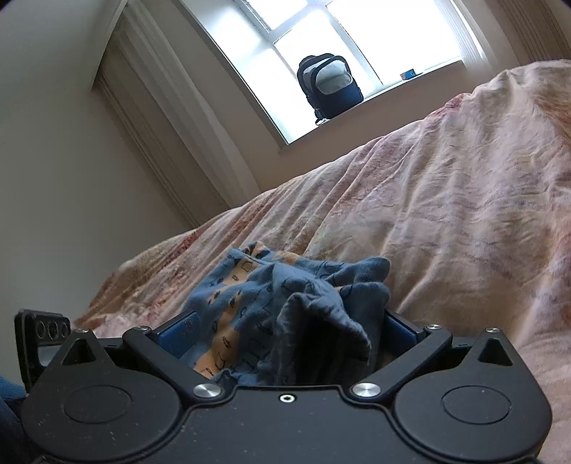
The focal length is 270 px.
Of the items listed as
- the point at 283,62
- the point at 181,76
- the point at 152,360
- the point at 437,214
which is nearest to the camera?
the point at 152,360

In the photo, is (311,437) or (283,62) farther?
(283,62)

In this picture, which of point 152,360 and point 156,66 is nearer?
point 152,360

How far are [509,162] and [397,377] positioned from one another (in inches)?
6.97

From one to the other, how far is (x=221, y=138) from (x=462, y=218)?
186.8 centimetres

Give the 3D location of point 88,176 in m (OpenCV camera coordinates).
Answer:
(-1.809, -0.544, 1.966)

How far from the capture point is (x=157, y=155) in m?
2.215

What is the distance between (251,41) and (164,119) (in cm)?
96.7

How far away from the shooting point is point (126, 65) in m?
1.843

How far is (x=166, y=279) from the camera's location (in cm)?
52.2

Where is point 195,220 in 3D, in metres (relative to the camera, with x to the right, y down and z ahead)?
(-0.835, -0.110, 2.427)

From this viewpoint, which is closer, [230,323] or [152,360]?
[152,360]

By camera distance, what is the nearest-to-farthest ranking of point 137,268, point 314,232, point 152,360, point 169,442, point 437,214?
point 169,442
point 152,360
point 437,214
point 314,232
point 137,268

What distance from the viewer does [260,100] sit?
1.667m

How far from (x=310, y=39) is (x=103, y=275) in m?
2.629

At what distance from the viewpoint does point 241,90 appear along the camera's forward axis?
1.652m

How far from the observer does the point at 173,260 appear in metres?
0.599

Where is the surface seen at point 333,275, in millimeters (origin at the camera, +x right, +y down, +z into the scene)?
(29, 25, 157)

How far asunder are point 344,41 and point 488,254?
2249 mm

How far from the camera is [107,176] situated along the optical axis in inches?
82.72

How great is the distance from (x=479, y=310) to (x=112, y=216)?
2.575m

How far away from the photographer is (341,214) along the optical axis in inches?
9.89

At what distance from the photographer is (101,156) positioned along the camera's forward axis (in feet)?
6.878
